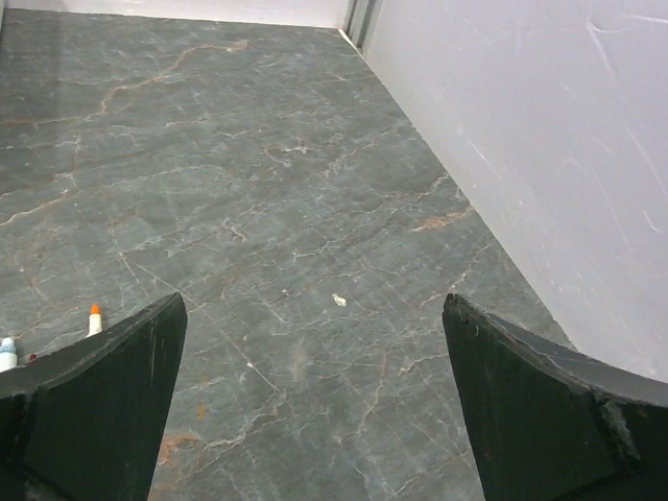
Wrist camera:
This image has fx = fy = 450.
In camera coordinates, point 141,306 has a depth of 0.248 m.
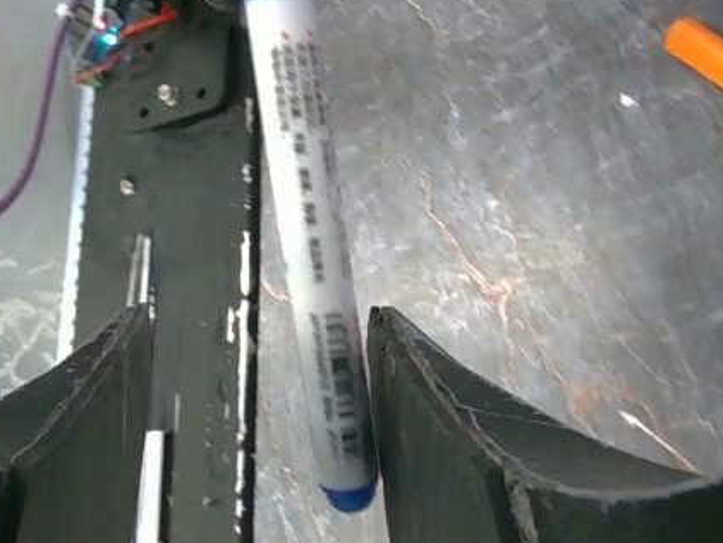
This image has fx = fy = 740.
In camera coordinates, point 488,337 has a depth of 0.280 m.
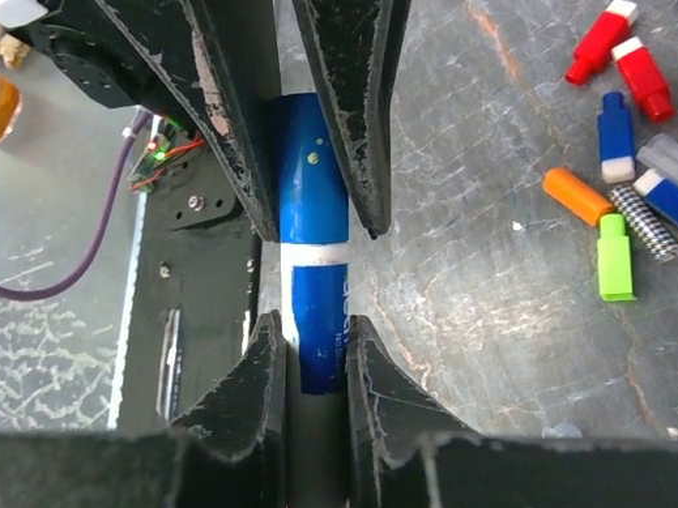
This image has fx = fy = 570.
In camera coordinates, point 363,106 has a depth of 0.098 m.
